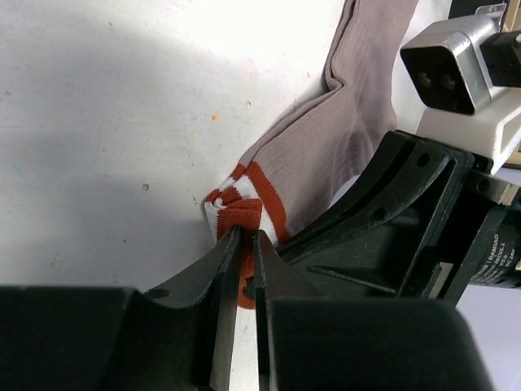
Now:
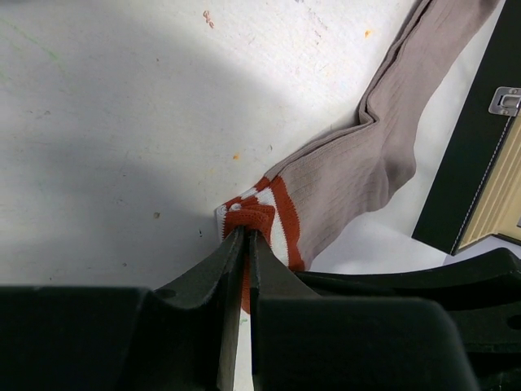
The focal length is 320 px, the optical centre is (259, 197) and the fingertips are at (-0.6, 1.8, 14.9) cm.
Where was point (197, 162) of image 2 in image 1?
[175, 127]
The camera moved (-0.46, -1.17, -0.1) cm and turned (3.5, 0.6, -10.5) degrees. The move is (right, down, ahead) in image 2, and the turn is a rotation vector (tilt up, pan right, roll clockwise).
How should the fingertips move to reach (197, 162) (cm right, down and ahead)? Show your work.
In image 1: (175, 127)
Lens distortion: small
With the camera's turn undone = (175, 127) rotated by (-3.5, -0.6, 10.5) degrees = (185, 133)
Shift in y = 133 - 162 = -29 px
Pixels from centre = 133 - 197 = -64 px
Depth = (focal length · move down - pixels from centre · move ahead) / shift = (320 · (-1.17) - (-64) · (-0.1)) / (-29) = (-374.4 - 6.4) / (-29) = -380.8 / (-29) = 13.1 cm
Right of the camera = (x - centre x) · depth / focal length = (197 - 259) · 13.1 / 320 = -2.5 cm
Down from the camera = (y - centre y) · depth / focal length = (162 - 197) · 13.1 / 320 = -1.4 cm
From the fingertips = (right, down, depth) - fingertips = (-2.5, -1.4, 13.1) - (-0.6, 1.8, 14.9) = (-1.9, -3.2, -1.8) cm
Would closing now pinch that exact spot? no
